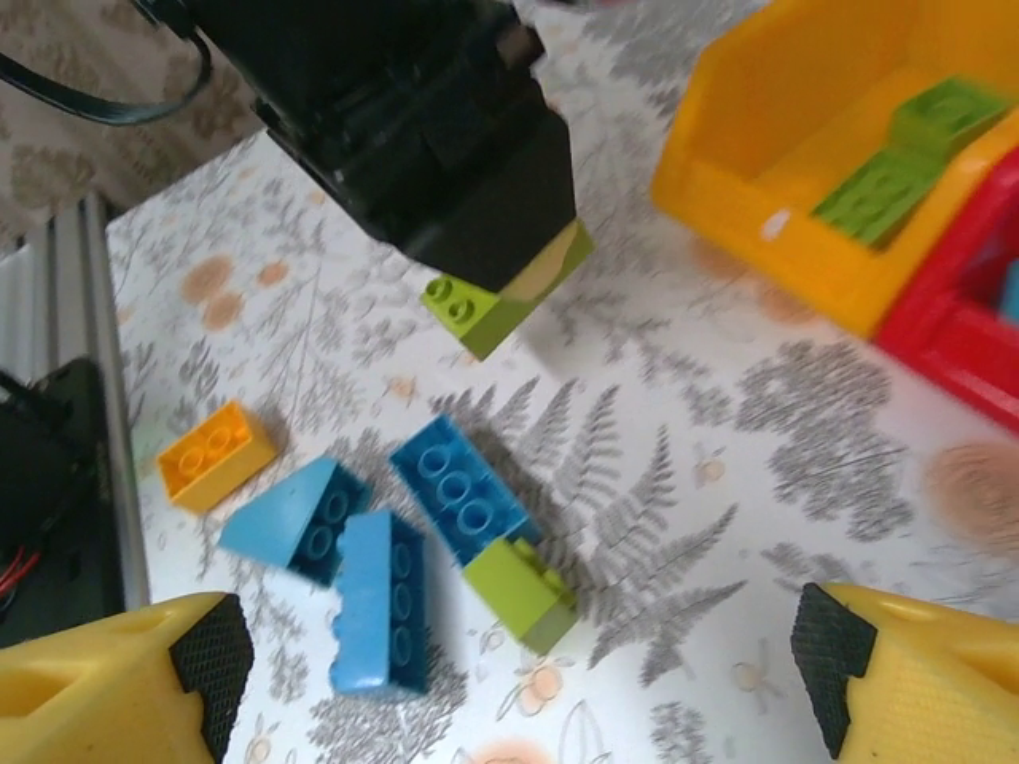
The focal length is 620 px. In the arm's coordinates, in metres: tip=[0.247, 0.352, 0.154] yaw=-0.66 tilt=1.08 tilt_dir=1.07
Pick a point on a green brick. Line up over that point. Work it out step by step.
Green brick: at (524, 594)
Where the gripper would land: (640, 726)
Gap right in the image ≈ -0.030 m
Gap up in the image ≈ 0.037 m
Image right, in the arm's axes = (cos(yaw), sin(yaw)) = (cos(-0.66), sin(-0.66)) = (0.790, -0.613)
Image up, in the arm's axes = (-sin(yaw), cos(yaw)) = (0.613, 0.790)
Move = gap right × image right + gap up × image up = -0.030 × (0.790, -0.613) + 0.037 × (0.613, 0.790) = (-0.001, 0.048) m
New position = tip + move = (0.247, 0.352) + (-0.001, 0.048) = (0.246, 0.400) m
Distance to move = √((-0.001)² + 0.048²) = 0.048 m
Lined up to begin with (within 0.02 m)? 0.048 ≥ 0.02, so no
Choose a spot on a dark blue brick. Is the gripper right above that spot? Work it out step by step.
Dark blue brick: at (464, 486)
Where the gripper would land: (640, 726)
Gap right in the image ≈ -0.057 m
Gap up in the image ≈ 0.087 m
Image right, in the arm's axes = (cos(yaw), sin(yaw)) = (cos(-0.66), sin(-0.66)) = (0.790, -0.613)
Image up, in the arm's axes = (-sin(yaw), cos(yaw)) = (0.613, 0.790)
Move = gap right × image right + gap up × image up = -0.057 × (0.790, -0.613) + 0.087 × (0.613, 0.790) = (0.008, 0.104) m
New position = tip + move = (0.247, 0.352) + (0.008, 0.104) = (0.255, 0.456) m
Distance to move = √(0.008² + 0.104²) = 0.104 m
Lined up (within 0.02 m)? 0.104 ≥ 0.02, so no
